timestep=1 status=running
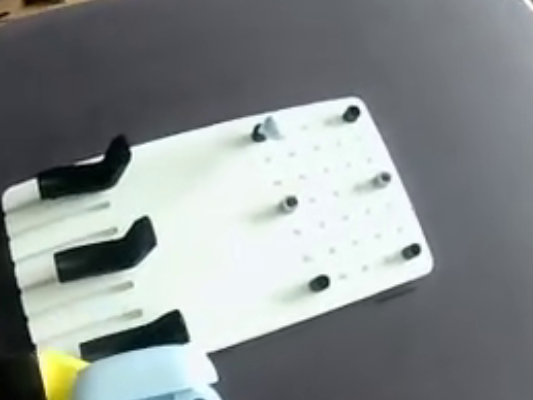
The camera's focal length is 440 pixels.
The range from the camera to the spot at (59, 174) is 27.1 centimeters.
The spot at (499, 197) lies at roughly 37.2 centimeters from the camera.
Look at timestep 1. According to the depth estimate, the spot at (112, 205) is 29.4 centimeters from the camera.
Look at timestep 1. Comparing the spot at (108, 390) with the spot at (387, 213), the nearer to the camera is the spot at (108, 390).
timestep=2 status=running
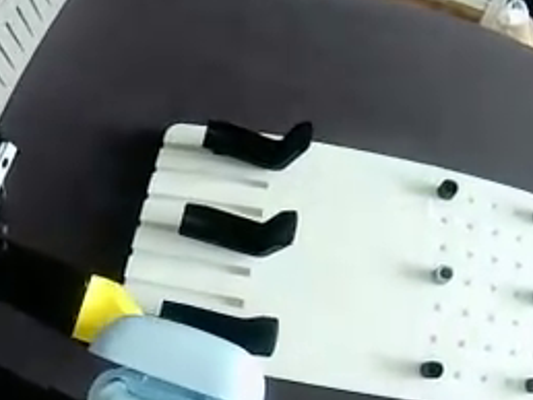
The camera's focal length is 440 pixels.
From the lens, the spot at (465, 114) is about 32.3 centimeters away.
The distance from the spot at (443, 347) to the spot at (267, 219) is 13.8 centimeters.
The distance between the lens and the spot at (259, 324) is 22.1 centimeters.
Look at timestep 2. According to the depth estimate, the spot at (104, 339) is 10.2 centimeters from the camera.
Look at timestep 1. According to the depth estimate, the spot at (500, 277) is 34.2 centimeters from the camera.
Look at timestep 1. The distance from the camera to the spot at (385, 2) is 43.7 centimeters.
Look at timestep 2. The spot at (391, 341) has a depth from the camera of 24.7 centimeters.
